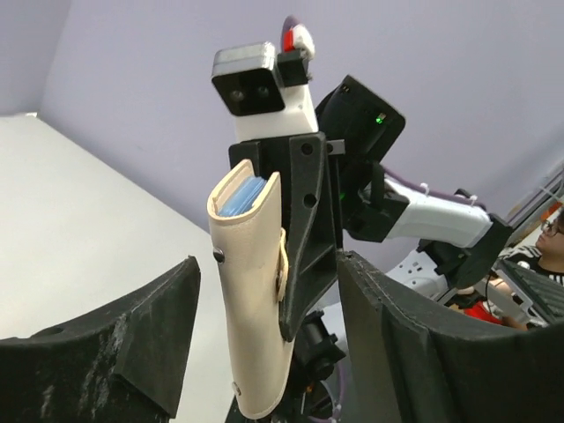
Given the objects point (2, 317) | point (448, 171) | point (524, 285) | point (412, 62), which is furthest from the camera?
point (448, 171)

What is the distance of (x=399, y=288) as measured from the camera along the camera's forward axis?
98 mm

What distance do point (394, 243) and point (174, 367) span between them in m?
0.751

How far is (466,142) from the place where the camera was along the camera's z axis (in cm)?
69.4

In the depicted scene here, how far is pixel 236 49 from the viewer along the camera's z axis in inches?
8.61

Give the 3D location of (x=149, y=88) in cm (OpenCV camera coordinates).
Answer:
(-30.3, -28.5, 76.9)

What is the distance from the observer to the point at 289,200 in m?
0.230

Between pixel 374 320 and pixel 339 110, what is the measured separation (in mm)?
227

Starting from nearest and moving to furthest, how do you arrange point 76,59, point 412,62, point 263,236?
point 263,236 < point 412,62 < point 76,59

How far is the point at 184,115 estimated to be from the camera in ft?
2.550

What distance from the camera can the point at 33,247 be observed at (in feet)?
1.748

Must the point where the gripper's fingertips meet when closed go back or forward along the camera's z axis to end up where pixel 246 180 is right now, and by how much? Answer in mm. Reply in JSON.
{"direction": "forward", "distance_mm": 21}

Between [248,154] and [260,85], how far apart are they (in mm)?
45

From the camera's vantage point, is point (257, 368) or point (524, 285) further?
point (524, 285)

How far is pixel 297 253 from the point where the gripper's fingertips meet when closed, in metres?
0.050

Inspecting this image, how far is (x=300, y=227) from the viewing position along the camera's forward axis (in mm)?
205

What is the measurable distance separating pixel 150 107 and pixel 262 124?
640 mm

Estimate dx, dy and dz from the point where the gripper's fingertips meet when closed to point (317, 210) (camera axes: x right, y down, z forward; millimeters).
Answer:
(29, -22, 82)

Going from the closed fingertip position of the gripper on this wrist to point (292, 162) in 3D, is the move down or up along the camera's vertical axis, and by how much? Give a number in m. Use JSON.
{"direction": "up", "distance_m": 0.052}

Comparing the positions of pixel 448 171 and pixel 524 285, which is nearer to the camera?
pixel 524 285

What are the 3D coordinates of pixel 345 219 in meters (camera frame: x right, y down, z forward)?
(0.060, 0.004, 0.337)

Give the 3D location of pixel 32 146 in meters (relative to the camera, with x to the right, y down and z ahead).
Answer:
(-0.530, -0.145, 0.717)

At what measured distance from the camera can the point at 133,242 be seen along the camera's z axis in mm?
668

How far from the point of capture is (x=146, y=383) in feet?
0.296

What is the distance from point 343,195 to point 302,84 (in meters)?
0.132

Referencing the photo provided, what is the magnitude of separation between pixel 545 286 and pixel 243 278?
2.429 feet

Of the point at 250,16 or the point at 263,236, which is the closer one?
the point at 263,236
